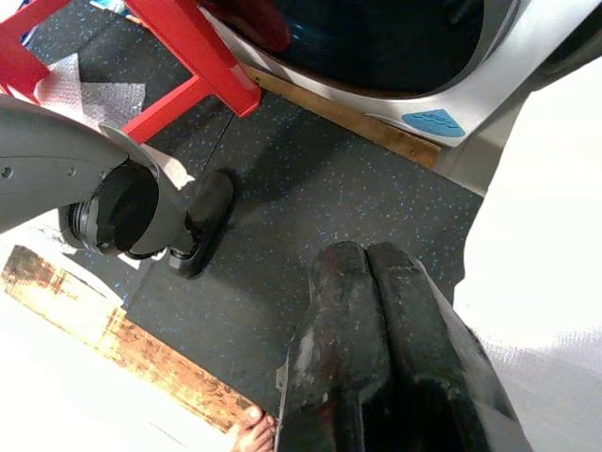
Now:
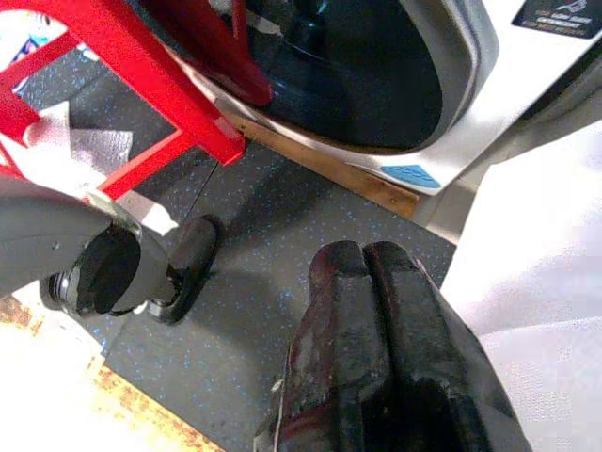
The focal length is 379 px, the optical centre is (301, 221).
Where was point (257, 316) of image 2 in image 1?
[276, 269]
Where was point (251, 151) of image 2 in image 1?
[267, 101]
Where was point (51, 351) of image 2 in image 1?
[73, 306]
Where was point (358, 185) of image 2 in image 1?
[378, 135]
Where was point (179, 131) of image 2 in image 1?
[194, 77]
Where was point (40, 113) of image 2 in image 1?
[50, 66]
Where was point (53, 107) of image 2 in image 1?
[62, 60]
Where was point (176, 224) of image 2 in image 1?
[192, 178]
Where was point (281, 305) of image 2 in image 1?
[300, 257]
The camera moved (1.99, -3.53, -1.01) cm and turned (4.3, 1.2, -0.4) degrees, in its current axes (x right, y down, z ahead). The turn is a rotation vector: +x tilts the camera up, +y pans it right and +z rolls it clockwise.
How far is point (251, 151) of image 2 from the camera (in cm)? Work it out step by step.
Match in image 1: (267, 101)
Lens distortion: small
Without the rotation = (267, 101) rotated by (-4.3, -1.2, 0.4) degrees = (260, 131)
Parallax in y = 131 - 151 = -20 px
Pixels from centre = 131 - 221 = -90 px
Depth = (focal length × move down - pixels from centre × move ahead) / parallax = (379 × (-3.53) - (-90) × (-1.01)) / (-20) = (-1337.87 - 90.9) / (-20) = -1428.77 / (-20) = 71.4 cm
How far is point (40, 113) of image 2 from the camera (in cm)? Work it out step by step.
Match in image 1: (50, 66)
Lens distortion: small
Without the rotation = (50, 66) rotated by (-4.3, -1.2, 0.4) degrees = (47, 95)
Parallax in y = 95 - 113 = -18 px
Pixels from centre = 95 - 221 = -126 px
Depth = (focal length × move down - pixels from centre × move ahead) / parallax = (379 × (-3.53) - (-126) × (-1.01)) / (-18) = (-1337.87 - 127.26) / (-18) = -1465.13 / (-18) = 81.4 cm
